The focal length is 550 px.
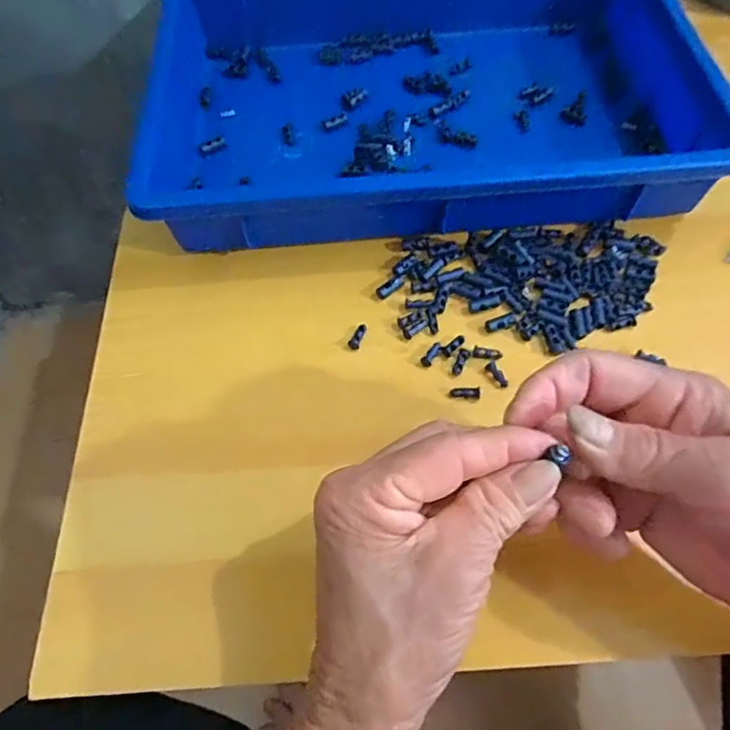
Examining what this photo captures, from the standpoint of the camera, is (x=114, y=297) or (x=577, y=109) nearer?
(x=114, y=297)

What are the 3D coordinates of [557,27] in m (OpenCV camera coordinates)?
(0.161, -0.282, 0.456)

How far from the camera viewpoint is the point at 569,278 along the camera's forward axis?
341 mm

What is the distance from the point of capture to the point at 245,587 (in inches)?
10.60

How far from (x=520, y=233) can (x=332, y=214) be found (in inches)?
4.86

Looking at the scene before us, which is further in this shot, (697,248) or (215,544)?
(697,248)

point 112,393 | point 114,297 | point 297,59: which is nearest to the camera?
point 112,393

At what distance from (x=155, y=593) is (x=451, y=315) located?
0.22 meters

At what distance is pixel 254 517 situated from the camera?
28.3 cm

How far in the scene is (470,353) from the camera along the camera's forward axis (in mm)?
321

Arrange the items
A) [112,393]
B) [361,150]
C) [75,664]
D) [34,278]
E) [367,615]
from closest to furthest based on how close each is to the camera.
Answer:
[367,615]
[75,664]
[112,393]
[361,150]
[34,278]

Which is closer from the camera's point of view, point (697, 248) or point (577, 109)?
point (697, 248)

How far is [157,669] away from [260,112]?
37.6cm

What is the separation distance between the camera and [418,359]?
322 mm

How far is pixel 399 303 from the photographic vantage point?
34.0cm

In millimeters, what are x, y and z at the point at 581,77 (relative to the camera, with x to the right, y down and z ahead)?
(170, -225, 427)

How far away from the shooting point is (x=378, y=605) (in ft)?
0.58

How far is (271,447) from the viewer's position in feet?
0.99

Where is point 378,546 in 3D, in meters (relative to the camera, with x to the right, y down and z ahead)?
(0.005, 0.061, 0.184)

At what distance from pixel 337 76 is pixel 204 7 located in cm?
12.2

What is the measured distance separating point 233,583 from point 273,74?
1.259ft

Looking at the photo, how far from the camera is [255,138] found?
40.7 cm

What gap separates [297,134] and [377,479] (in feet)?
1.01
